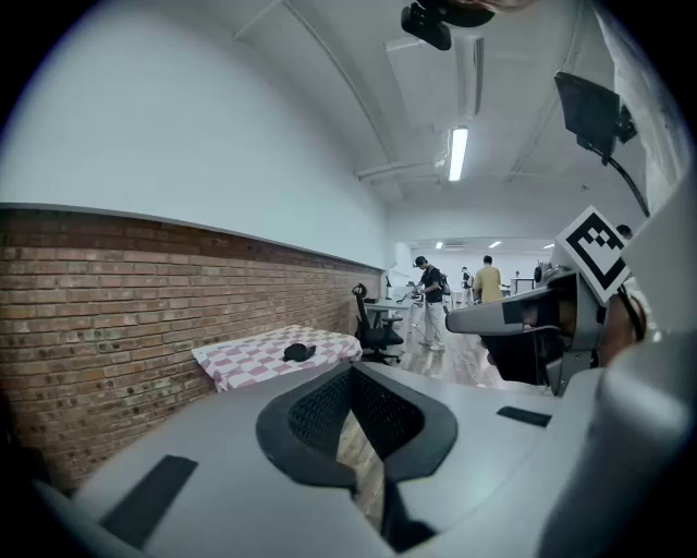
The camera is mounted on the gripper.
Taking point (234, 361) as the closer one, how much farther is point (332, 160)?
My estimate is 1.01 meters.
Depth order question: does point (269, 211) come after point (357, 155) going away from the camera?
no
Let me know whether point (396, 295) is farther from the camera than 2 meters.
yes
How much distance lies between point (353, 231) and point (332, 160), point to point?
It's about 0.92 meters.
How far does point (357, 155) sit from point (481, 250)?
Around 6.01 meters, point to point.
is point (353, 231) closer than 4 meters to the camera
yes
Q: distance between point (396, 295) and point (234, 361)?
3.71 meters
Give me the range from the camera to point (481, 250).
About 5.37 meters.
